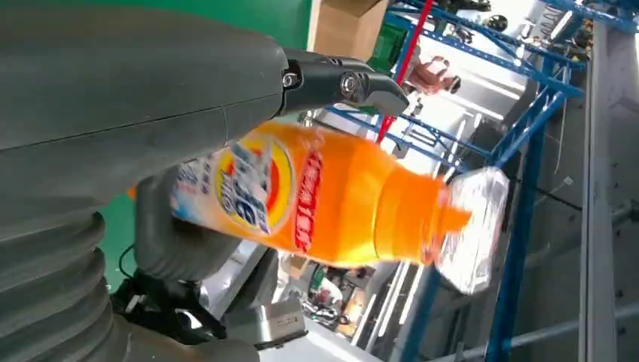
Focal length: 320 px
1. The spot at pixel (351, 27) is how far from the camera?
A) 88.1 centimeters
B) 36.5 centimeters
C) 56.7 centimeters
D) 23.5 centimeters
A
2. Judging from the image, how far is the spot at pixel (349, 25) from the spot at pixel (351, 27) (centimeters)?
0.8 centimeters
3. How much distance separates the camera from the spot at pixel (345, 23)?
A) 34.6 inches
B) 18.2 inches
A
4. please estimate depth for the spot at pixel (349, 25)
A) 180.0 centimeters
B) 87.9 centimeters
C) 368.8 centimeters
B
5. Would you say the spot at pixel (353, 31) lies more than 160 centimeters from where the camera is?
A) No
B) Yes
A
